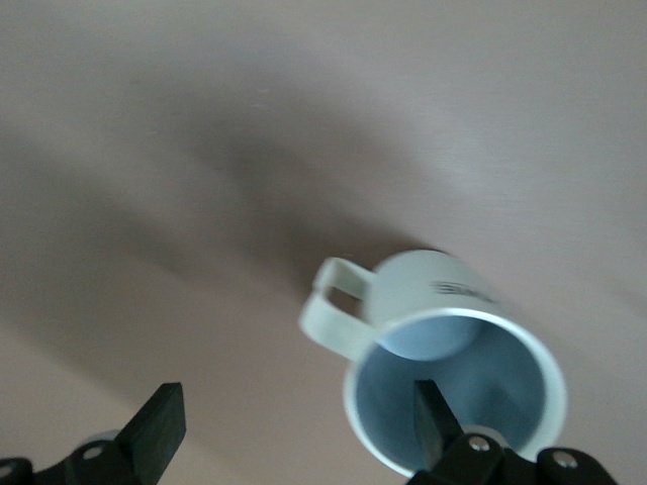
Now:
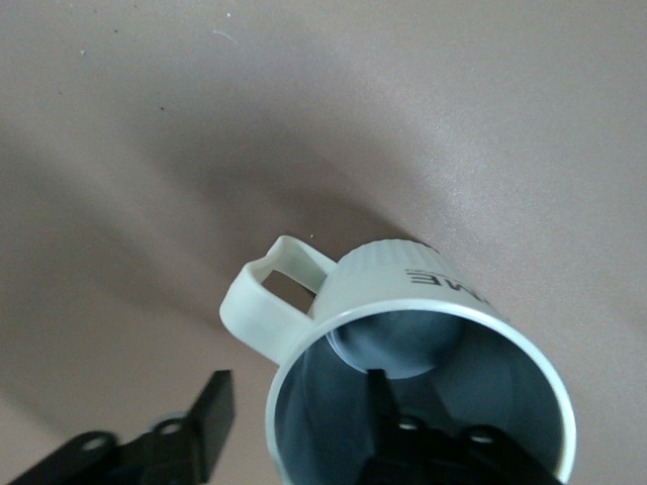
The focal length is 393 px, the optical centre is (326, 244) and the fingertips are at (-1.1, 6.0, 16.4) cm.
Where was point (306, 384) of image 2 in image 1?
[370, 371]
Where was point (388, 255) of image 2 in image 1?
[417, 270]
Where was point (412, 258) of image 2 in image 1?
[434, 269]
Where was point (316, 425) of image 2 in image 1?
[379, 400]
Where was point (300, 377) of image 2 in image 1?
[366, 367]
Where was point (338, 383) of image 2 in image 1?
[388, 367]
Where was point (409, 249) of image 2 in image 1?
[429, 260]
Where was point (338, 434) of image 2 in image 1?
[396, 406]
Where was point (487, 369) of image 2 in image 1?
[500, 355]
